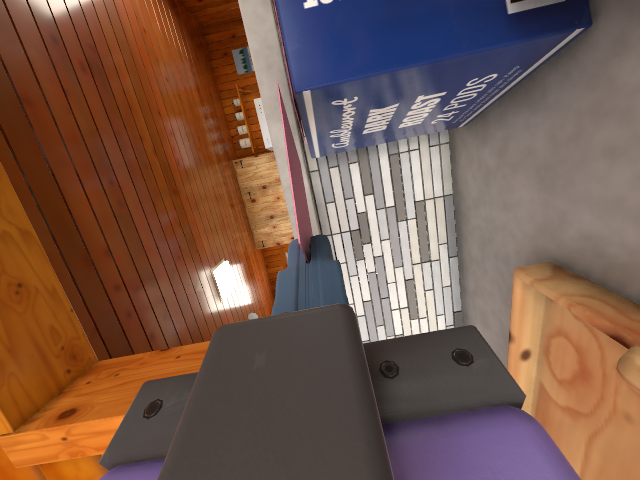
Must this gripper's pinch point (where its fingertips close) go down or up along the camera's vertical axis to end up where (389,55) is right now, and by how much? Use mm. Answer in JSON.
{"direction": "up", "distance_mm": 134}

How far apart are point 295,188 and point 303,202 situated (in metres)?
0.036

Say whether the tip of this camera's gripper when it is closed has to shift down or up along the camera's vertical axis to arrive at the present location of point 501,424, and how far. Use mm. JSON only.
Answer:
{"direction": "down", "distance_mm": 25}

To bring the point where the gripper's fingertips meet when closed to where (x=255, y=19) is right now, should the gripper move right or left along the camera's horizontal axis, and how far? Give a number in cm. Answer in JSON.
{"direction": "left", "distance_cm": 7.5}

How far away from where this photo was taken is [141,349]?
1.436m

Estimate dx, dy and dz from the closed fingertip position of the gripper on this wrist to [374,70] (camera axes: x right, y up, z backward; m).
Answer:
(0.041, 0.124, -0.015)

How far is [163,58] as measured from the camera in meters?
2.292

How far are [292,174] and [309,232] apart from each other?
0.151 ft

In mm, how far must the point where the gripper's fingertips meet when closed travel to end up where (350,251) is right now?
258

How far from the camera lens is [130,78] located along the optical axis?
1797 millimetres

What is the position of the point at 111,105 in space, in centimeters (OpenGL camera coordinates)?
(-127.6, 82.3, -157.0)

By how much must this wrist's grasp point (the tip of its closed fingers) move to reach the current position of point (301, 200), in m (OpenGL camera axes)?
(-0.007, 0.035, -0.007)

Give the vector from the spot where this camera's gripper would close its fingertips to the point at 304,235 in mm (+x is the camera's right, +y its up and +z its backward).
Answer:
(-4, 12, 20)

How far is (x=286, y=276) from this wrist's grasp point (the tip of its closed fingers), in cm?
4.0

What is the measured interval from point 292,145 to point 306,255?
0.323ft

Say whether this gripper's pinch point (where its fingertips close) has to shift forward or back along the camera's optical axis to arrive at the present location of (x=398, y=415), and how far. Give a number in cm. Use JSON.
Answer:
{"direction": "back", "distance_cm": 10.4}

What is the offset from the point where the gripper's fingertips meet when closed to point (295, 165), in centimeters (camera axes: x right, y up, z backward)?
(-1.2, 6.1, -1.8)

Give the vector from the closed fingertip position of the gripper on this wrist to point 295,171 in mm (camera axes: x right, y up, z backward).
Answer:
(-11, 54, -8)

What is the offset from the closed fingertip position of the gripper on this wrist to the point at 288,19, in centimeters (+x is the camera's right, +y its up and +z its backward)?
(-1.7, 16.0, -1.6)

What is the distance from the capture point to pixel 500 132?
0.268 metres
